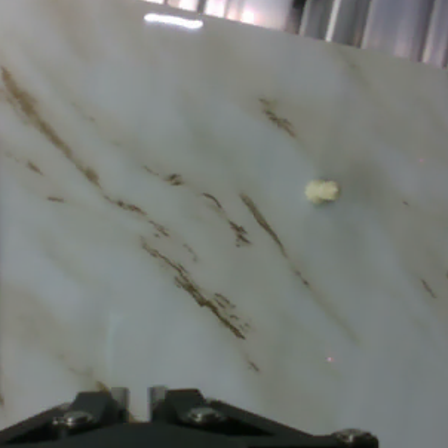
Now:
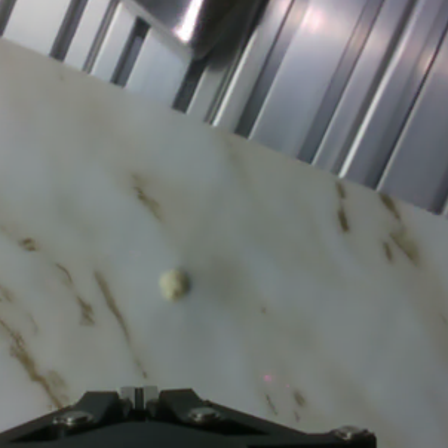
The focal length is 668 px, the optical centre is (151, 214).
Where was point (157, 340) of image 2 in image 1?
[310, 247]
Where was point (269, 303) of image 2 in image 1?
[407, 194]
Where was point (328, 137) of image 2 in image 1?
[433, 35]
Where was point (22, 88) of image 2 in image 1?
[145, 35]
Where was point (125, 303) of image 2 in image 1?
[273, 218]
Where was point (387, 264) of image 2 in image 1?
out of view
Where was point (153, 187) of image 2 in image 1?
[282, 106]
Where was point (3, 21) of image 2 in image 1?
out of view
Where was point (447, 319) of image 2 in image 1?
out of view
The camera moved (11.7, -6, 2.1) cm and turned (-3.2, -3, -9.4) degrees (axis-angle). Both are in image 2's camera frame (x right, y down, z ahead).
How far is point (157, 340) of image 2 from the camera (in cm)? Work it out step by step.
In image 1: (310, 247)
Lens distortion: small
Without the rotation = (310, 247) rotated by (3.2, 3, 9.4) degrees = (342, 239)
Shift in x = 342 - 157 = 185 px
Pixels from centre = 342 - 151 = 191 px
Depth = (focal length * move right - pixels from centre * move ahead) / shift = (668 * 11.7 - 191 * 2.1) / 185 = (7815.6 - 401.1) / 185 = 7414.5 / 185 = 40.1 cm
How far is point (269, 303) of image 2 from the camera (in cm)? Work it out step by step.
In image 1: (407, 194)
Lens distortion: small
Without the rotation = (407, 194) rotated by (3.2, 3, 9.4) degrees = (451, 202)
Shift in x = 451 - 269 = 182 px
Pixels from centre = 451 - 151 = 300 px
Depth = (focal length * move right - pixels from centre * move ahead) / shift = (668 * 11.7 - 300 * 2.1) / 182 = (7815.6 - 630) / 182 = 7185.6 / 182 = 39.5 cm
